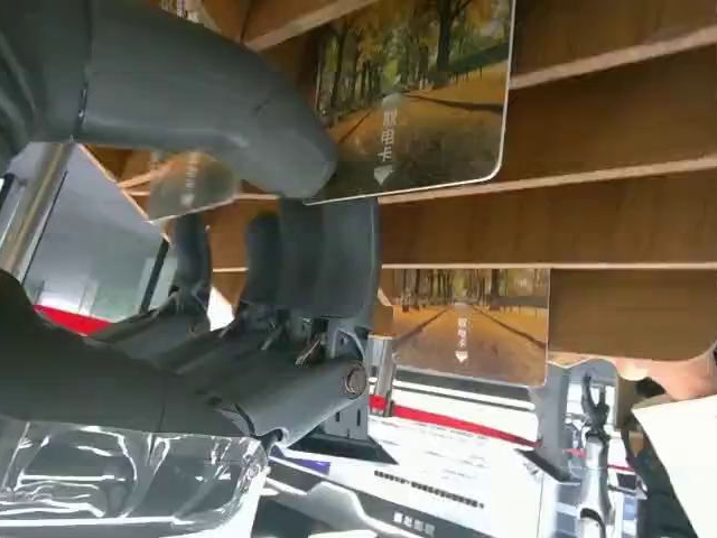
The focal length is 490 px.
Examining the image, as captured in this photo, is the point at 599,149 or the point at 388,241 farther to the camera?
the point at 388,241

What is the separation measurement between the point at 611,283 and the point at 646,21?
0.077 metres

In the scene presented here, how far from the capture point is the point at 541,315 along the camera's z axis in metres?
0.144

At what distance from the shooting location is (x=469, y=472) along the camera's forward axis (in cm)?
611.7

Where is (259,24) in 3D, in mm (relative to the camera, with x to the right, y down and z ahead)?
(-26, -64, 125)

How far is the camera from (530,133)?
0.381 feet

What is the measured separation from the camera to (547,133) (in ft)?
0.373

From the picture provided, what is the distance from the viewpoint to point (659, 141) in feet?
0.324

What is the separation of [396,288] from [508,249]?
0.050 meters

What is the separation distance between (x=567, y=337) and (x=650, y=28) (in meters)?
0.085

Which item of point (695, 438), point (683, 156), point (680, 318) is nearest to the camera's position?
point (683, 156)

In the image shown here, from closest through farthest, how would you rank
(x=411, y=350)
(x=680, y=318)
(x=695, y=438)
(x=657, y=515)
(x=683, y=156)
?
(x=683, y=156) → (x=680, y=318) → (x=411, y=350) → (x=695, y=438) → (x=657, y=515)

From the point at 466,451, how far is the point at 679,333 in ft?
22.002

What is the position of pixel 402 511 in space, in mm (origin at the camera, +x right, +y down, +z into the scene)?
(560, 3125, 6244)

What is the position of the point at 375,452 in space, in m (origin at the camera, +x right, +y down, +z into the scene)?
(0.047, 0.521, 1.378)

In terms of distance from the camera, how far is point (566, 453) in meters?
3.056

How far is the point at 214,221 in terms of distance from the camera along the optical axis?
0.220 m

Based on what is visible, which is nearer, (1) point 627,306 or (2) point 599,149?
(2) point 599,149

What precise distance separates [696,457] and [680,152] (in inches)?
28.31

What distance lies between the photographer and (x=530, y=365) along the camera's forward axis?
0.479 feet

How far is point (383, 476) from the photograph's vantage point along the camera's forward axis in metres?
6.606

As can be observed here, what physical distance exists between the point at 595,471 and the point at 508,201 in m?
2.042

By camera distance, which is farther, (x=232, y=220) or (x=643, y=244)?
(x=232, y=220)
